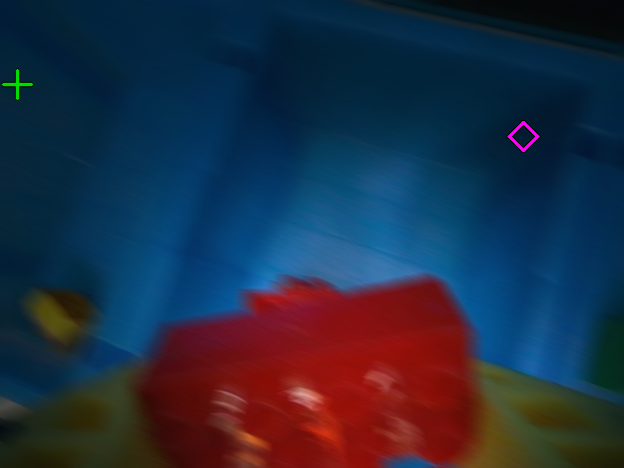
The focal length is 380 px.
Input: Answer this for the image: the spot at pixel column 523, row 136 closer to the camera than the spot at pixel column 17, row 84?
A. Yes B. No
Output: A
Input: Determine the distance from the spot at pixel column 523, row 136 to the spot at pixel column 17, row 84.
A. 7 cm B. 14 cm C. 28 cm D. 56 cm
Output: C
